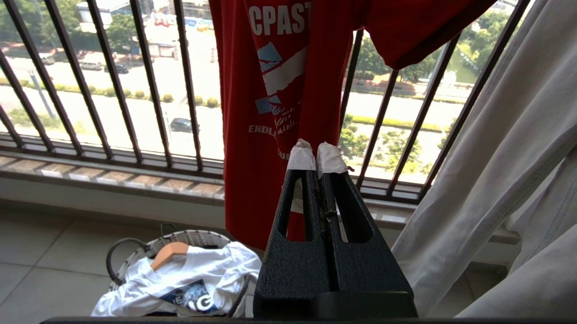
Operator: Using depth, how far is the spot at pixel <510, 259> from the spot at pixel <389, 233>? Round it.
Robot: Best guess: 51 centimetres.
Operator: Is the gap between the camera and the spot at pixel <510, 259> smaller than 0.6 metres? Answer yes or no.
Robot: no
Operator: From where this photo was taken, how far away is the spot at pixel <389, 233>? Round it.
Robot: The depth is 116 centimetres.
